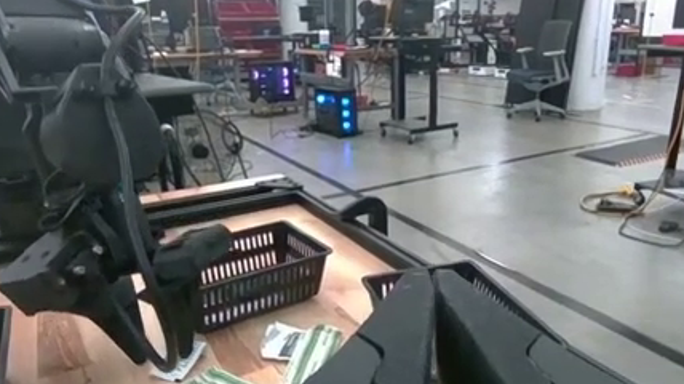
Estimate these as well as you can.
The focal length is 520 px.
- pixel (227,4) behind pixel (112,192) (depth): 4.19m
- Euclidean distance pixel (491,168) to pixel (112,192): 3.50m
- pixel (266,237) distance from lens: 0.63m
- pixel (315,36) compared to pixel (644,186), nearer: pixel (644,186)
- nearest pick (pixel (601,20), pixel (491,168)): pixel (491,168)
